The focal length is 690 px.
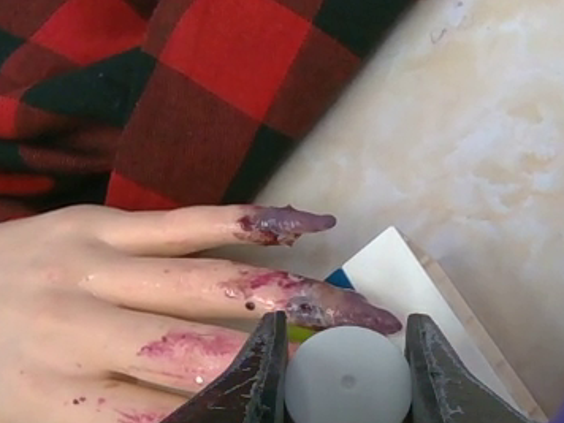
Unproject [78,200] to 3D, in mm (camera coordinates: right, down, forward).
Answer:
(-72, -4, 259)

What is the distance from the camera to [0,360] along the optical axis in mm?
204

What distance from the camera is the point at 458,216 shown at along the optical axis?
214 millimetres

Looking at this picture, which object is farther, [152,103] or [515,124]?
[152,103]

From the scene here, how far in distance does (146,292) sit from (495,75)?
0.132m

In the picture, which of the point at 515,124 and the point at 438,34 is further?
the point at 438,34

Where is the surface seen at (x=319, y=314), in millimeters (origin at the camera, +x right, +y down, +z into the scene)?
(10, 26, 174)

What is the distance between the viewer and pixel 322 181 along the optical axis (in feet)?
0.818

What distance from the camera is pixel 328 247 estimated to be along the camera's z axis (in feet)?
0.775

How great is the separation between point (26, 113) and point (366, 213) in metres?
0.118

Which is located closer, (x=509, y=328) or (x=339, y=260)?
(x=509, y=328)

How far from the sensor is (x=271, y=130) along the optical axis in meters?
0.242

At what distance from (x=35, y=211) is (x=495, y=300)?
6.45 inches

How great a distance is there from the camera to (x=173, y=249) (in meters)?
0.202

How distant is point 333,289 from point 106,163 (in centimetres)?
10.9

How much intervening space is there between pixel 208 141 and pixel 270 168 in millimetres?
27

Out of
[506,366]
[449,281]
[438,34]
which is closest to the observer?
[506,366]

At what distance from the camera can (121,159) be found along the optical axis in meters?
0.234

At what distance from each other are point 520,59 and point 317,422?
0.173 metres

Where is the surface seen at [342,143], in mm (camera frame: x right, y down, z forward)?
(23, -25, 251)

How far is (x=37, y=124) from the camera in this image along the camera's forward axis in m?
0.243

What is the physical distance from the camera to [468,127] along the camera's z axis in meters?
0.224

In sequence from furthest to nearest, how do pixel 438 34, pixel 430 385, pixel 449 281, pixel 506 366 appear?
pixel 438 34
pixel 449 281
pixel 506 366
pixel 430 385
